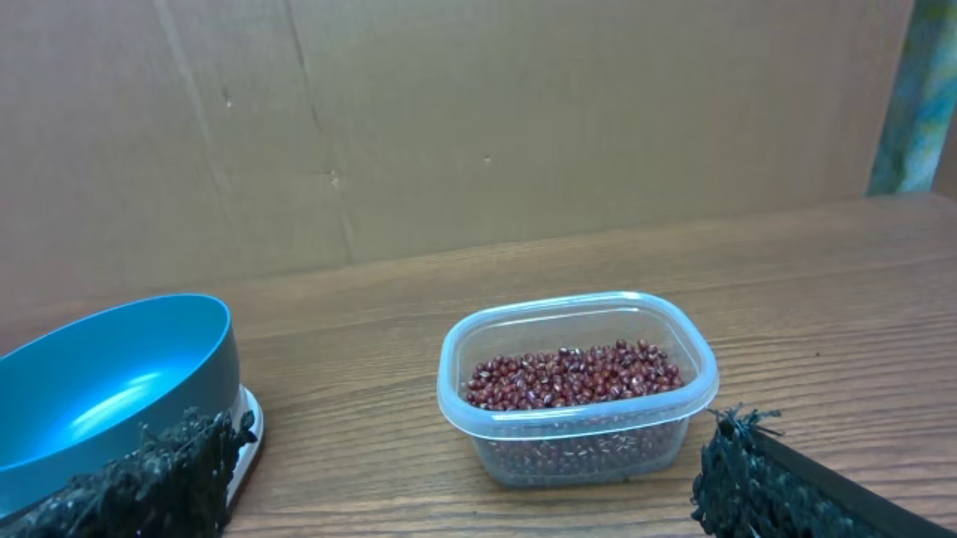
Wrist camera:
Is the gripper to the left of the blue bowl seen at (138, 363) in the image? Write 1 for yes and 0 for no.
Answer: 0
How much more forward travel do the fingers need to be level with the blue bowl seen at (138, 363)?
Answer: 9.2 inches
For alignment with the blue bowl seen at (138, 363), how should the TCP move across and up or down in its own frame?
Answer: 10.3 inches left and 6.0 inches down
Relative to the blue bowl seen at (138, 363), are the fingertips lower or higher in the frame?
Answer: lower
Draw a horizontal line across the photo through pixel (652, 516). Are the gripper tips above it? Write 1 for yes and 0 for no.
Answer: 1
